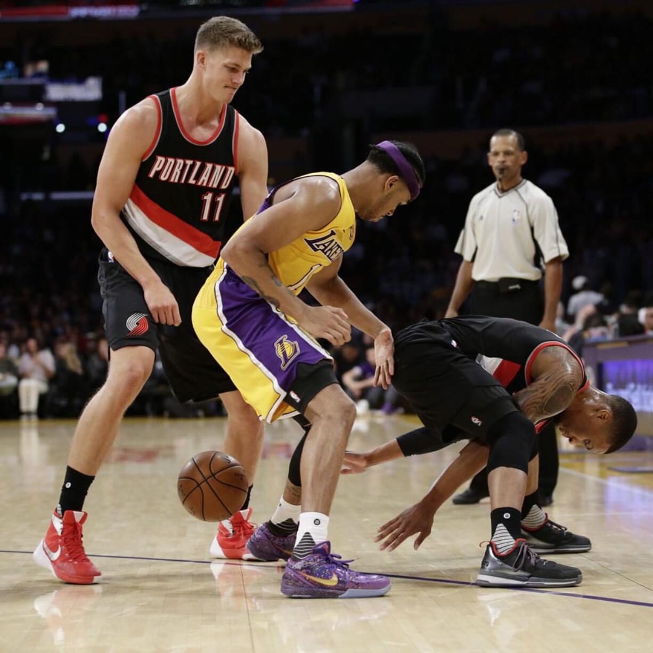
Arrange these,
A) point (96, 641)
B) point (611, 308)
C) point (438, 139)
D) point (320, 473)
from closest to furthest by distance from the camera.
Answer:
point (96, 641), point (320, 473), point (611, 308), point (438, 139)

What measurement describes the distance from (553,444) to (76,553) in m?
2.92

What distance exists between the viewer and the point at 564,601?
329cm

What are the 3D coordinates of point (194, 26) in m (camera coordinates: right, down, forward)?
(-3.59, -8.13, 26.27)

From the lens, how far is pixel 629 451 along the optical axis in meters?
9.27

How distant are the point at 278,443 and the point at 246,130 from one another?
637 cm

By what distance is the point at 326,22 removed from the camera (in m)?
26.5

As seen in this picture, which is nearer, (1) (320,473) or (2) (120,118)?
(1) (320,473)

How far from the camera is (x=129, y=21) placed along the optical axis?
1050 inches

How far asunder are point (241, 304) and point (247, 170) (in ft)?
2.64

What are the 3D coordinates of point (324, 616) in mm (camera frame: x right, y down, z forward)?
(-6, 935, 3125)

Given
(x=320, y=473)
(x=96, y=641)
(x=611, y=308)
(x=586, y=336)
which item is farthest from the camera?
(x=611, y=308)

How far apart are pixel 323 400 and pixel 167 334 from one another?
92cm

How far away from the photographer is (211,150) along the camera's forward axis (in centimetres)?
416

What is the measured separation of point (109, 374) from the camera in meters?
3.87

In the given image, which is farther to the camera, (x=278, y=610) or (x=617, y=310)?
(x=617, y=310)

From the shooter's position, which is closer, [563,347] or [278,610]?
[278,610]

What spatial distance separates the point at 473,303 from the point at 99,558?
2920mm

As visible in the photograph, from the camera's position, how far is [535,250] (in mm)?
5922

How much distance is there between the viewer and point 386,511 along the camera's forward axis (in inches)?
218

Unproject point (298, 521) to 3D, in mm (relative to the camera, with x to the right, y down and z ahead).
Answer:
(-115, 801, 3980)

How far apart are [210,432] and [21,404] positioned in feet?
18.1

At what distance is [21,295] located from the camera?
68.4ft
